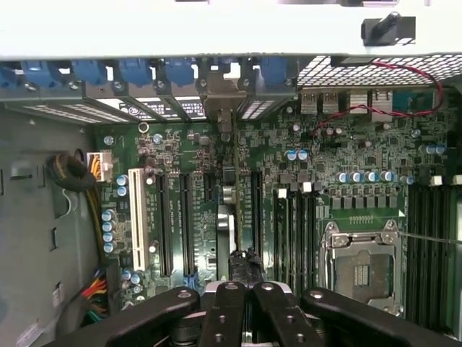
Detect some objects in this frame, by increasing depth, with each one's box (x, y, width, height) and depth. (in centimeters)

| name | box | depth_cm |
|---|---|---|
| blue plastic clip | [21, 61, 42, 27] | 12.1 |
| blue plastic clip | [71, 59, 37, 26] | 12.3 |
| blue plastic clip | [119, 59, 34, 28] | 12.3 |
| blue plastic clip | [165, 59, 29, 28] | 12.6 |
| blue plastic clip | [260, 56, 28, 30] | 12.6 |
| white expansion slot | [128, 168, 21, 103] | 23.5 |
| blue silver capacitor | [116, 175, 12, 12] | 23.8 |
| blue silver capacitor | [117, 187, 11, 10] | 23.8 |
| blue silver capacitor | [103, 232, 10, 11] | 23.9 |
| blue silver capacitor | [101, 210, 15, 12] | 23.9 |
| blue silver capacitor | [297, 150, 11, 10] | 24.0 |
| blue silver capacitor | [287, 150, 10, 11] | 24.1 |
| black memory slot | [179, 174, 16, 101] | 24.3 |
| black memory slot | [250, 172, 13, 88] | 24.4 |
| blue silver capacitor | [121, 269, 10, 12] | 24.5 |
| blue silver capacitor | [130, 273, 11, 12] | 24.6 |
| blue silver capacitor | [365, 171, 14, 11] | 24.6 |
| blue silver capacitor | [380, 171, 14, 11] | 24.7 |
| black memory slot | [156, 175, 17, 102] | 25.0 |

